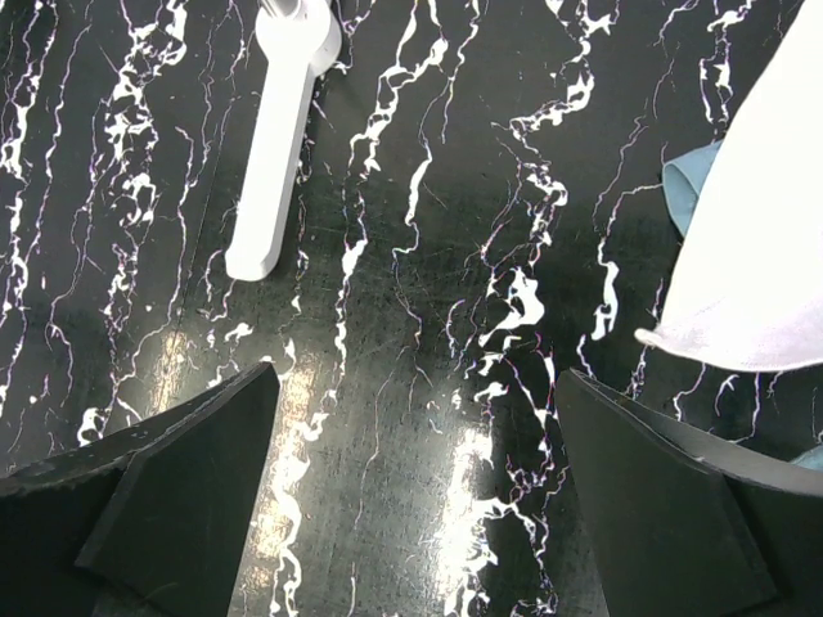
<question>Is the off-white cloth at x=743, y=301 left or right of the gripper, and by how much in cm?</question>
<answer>17.1 centimetres to the right</answer>
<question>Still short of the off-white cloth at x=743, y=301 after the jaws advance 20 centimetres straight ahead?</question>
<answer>no</answer>
